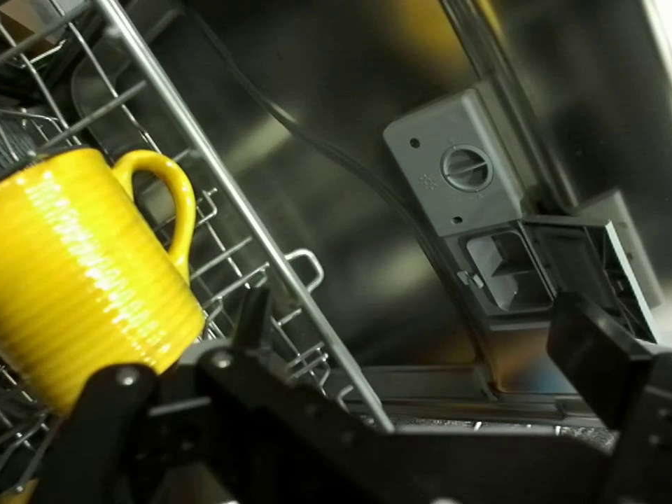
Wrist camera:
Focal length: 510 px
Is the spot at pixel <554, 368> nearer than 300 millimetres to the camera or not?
No
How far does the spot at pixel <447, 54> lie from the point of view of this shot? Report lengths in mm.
I'd estimate 343 millimetres.
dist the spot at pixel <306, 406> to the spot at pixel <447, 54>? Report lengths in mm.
308 millimetres
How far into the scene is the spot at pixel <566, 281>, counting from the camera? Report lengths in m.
Maybe 0.380 metres.
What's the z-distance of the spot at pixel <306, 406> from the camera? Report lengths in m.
0.091 metres from the camera.
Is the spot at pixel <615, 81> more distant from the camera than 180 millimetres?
Yes
